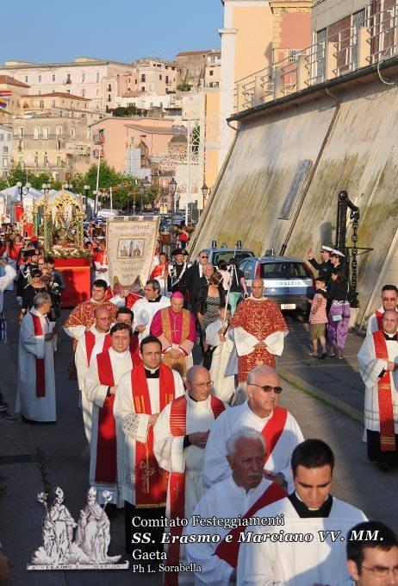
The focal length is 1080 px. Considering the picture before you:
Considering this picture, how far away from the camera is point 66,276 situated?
91.4ft

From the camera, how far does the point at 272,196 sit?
33.1 meters

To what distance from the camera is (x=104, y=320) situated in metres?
10.8

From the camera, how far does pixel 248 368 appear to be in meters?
12.6

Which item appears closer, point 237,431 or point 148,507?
point 237,431

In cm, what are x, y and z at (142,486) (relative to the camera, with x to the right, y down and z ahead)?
(-43, 147, 825)

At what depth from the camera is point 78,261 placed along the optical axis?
92.0 ft

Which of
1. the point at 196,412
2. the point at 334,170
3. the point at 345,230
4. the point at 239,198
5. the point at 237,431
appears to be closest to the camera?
the point at 237,431

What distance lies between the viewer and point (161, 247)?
41094 millimetres

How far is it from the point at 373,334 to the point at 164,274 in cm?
964

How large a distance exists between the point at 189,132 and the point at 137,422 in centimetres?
5234

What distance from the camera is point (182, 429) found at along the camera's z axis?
741 centimetres

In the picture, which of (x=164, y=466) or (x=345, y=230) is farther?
(x=345, y=230)

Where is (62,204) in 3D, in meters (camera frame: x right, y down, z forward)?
(-4.07, -2.62, 32.34)

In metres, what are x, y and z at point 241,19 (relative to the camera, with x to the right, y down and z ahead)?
(2.06, -13.22, 52.50)

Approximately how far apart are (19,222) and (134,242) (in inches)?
1370

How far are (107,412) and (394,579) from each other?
5717mm

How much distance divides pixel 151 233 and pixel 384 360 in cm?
585

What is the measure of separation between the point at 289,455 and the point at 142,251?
9150mm

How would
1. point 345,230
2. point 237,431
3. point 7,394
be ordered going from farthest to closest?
point 345,230 > point 7,394 > point 237,431

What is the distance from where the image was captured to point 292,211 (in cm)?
2977

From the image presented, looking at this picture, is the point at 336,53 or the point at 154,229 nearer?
the point at 154,229

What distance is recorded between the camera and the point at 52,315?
610 inches
